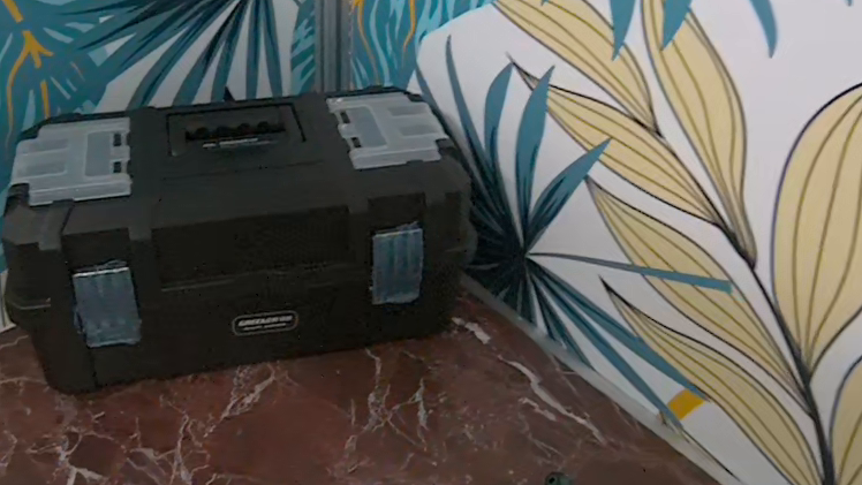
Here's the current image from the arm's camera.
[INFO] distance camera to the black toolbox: 25.8 inches
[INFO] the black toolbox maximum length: 15.4 inches
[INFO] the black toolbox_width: 9.3 inches
